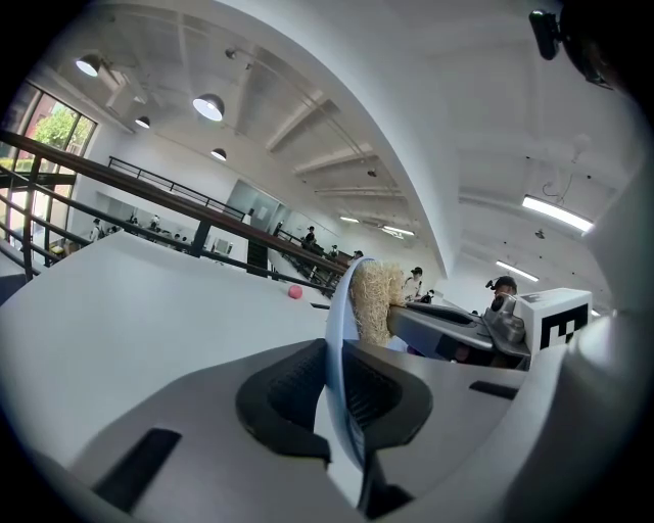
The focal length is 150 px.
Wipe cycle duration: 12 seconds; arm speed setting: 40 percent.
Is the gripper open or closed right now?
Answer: It looks closed on something thin.
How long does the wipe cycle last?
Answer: 12 seconds
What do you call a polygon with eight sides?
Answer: A polygon with eight sides is called an octagon.
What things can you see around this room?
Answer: I can see a white table, dark railings, ceiling lights, a window, some people, robot equipment, a pink ball and a rough tan object.
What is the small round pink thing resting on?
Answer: It is resting on the large white surface, near the dark railing.
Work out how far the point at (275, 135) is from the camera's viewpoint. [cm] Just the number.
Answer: 399
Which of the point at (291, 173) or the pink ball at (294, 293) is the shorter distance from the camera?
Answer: pink ball at (294, 293)
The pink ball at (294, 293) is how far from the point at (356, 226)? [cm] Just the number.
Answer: 666
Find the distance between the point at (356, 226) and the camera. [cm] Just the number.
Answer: 696
